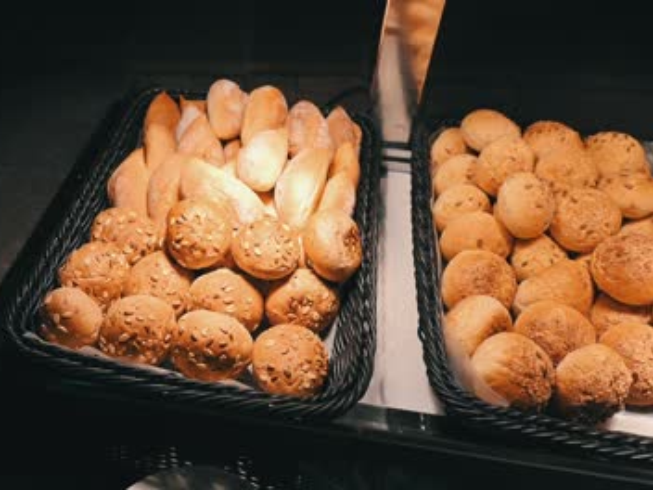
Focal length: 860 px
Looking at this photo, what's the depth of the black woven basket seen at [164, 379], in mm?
Approx. 708 mm.
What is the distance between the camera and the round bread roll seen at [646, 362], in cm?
Approx. 70.7 cm.
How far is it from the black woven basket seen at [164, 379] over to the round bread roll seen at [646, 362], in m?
Approx. 0.395 m.
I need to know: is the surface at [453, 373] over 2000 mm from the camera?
No.
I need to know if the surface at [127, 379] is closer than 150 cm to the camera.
Yes.
